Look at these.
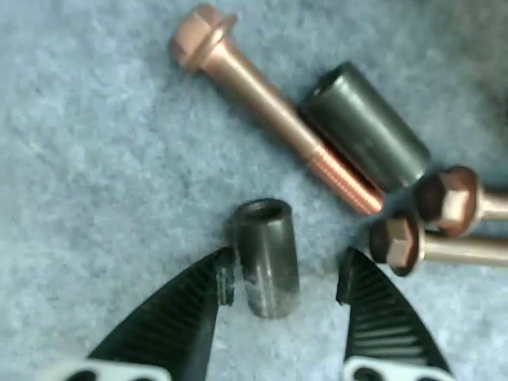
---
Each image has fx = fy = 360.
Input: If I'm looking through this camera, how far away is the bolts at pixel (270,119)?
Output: about 3.8 inches
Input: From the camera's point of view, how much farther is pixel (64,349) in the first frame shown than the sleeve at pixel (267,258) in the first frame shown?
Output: about 1.1 inches
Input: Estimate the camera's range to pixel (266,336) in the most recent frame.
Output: about 5.3 inches
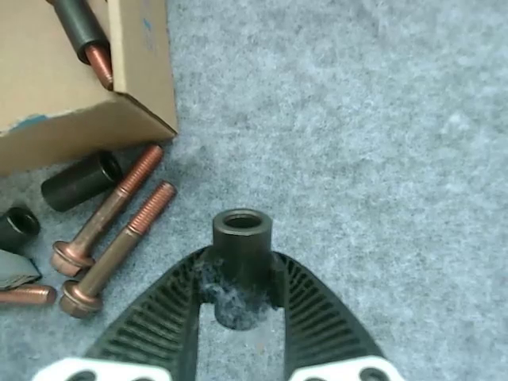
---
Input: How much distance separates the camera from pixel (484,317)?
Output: about 5.7 inches
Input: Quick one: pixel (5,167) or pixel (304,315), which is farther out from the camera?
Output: pixel (5,167)
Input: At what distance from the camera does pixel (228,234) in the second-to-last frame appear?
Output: about 4.7 inches
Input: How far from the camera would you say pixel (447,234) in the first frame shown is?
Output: about 4.2 inches
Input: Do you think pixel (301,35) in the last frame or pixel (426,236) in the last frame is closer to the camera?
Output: pixel (426,236) in the last frame
